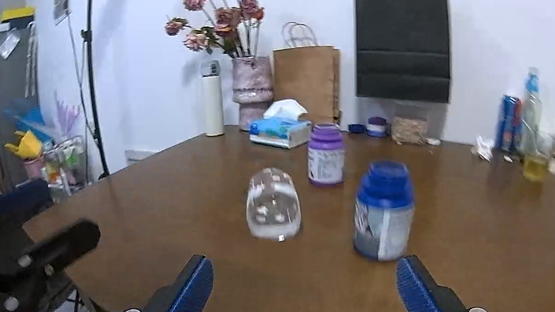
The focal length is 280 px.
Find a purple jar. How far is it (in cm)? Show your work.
Pixel: (325, 153)
Endpoints: (326, 123), (326, 185)
Size in the image = 185 - 123 = 62 px
Real size ≈ 10.3 cm
Distance from the camera = focal length · real size / size in the image = 280 · 10.3 / 62 = 46.5 cm
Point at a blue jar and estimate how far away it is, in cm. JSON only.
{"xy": [383, 211], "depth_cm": 26.8}
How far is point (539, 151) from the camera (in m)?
0.49
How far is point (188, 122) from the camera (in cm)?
109.6
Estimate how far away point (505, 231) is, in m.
0.32
